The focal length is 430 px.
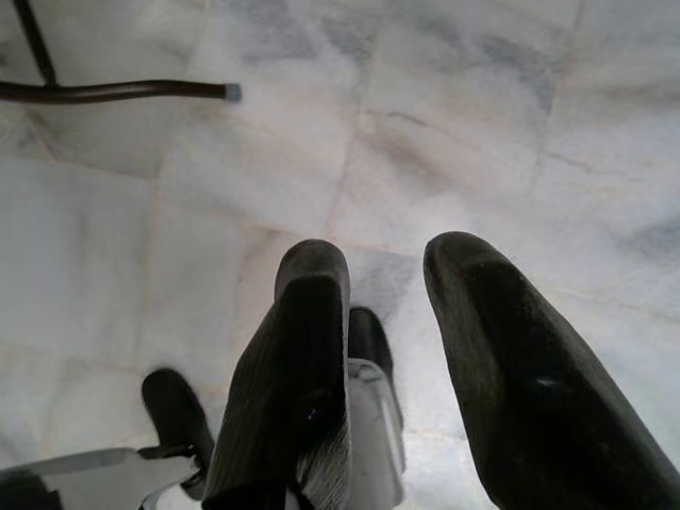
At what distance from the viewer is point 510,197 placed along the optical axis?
63.4cm

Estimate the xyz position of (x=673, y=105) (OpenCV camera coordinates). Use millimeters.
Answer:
(498, -223, 633)

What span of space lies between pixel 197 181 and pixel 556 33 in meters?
0.594

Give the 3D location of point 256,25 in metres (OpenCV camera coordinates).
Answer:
(-0.131, -0.361, 0.664)

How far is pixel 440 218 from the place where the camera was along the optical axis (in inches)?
25.11

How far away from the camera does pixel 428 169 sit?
641mm

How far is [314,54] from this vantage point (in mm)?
657

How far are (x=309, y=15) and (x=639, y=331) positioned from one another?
688 millimetres

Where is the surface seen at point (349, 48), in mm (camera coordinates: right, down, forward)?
(15, -319, 654)

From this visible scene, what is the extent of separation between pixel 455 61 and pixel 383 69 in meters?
0.111

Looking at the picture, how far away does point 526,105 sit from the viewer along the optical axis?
63.9cm

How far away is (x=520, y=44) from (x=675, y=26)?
0.757ft

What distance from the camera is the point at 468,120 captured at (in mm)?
641

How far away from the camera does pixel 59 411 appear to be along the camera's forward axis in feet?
2.139

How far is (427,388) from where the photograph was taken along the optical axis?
62.7 centimetres

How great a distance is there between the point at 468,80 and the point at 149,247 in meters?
0.551

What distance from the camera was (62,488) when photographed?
0.340m

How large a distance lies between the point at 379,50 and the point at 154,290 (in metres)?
0.504
